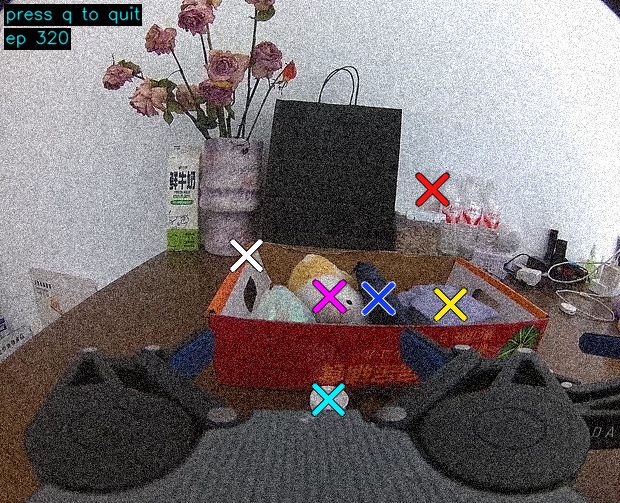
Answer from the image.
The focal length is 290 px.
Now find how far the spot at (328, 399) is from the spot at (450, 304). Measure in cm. 17.8 centimetres
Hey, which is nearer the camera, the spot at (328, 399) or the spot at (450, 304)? The spot at (328, 399)
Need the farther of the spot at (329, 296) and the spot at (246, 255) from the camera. The spot at (246, 255)
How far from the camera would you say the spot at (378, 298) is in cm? 24.6 centimetres
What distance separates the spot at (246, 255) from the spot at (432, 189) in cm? 50.2 centimetres
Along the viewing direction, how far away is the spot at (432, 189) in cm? 63.9 centimetres
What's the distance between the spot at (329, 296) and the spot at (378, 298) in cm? 4.9 centimetres
